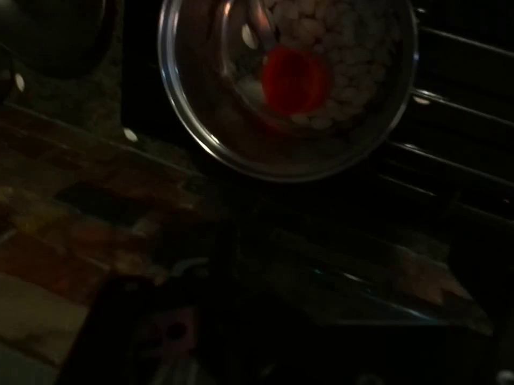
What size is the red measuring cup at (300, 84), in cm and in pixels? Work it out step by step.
Physical size ≈ 5.8 cm
Edge pixels: (261, 76), (327, 90)
Apparent size = √((327 − 261)² + (90 − 76)²) = 67 px
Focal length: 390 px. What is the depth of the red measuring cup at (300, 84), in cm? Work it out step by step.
Distance = focal length × physical size ÷ apparent size = 390 × 5.8 ÷ 67 = 33.8 cm
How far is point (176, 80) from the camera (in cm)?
30.2
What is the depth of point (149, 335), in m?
0.107
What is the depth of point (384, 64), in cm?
32.3
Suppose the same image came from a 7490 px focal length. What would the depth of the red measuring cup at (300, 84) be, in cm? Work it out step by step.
Distance = focal length × physical size ÷ apparent size = 7490 × 5.8 ÷ 67 = 648.4 cm
